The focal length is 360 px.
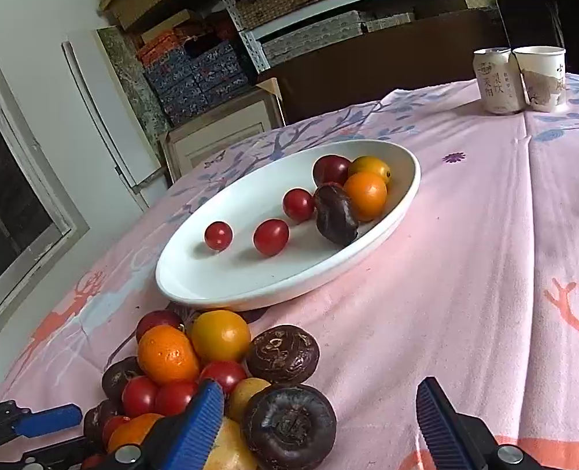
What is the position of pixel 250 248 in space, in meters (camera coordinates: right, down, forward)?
(-0.037, 0.012, 0.338)

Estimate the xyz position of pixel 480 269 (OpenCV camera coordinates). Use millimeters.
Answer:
(117, 18, 196)

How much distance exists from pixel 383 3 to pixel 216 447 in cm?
144.8

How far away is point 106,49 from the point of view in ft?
4.594

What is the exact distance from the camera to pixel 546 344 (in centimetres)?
13.2

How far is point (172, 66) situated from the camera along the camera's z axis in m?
1.531

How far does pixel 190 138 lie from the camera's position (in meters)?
1.551

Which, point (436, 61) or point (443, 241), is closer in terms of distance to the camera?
point (443, 241)

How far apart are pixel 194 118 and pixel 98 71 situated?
55.3 cm

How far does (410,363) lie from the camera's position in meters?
0.163

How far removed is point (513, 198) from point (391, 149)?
12.8 centimetres

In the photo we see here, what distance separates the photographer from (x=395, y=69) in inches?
44.23

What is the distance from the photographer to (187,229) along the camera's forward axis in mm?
389

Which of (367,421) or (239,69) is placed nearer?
(367,421)

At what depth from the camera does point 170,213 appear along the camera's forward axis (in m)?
0.589

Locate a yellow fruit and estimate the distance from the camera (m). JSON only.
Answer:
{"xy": [227, 463], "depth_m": 0.130}

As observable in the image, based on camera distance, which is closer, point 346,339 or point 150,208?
point 346,339

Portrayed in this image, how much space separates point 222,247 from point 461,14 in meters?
1.132
